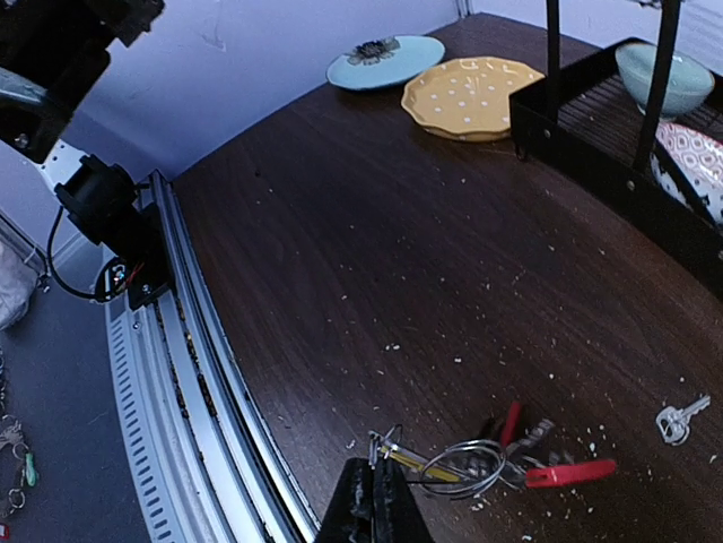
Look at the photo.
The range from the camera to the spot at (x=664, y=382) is 21.6 cm.
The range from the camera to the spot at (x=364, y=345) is 30.8 cm.
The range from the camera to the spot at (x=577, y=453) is 21.3 cm.
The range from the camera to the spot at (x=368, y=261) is 35.6 cm.
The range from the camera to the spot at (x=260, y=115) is 65.3 cm.
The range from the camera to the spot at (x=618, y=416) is 21.7 cm.
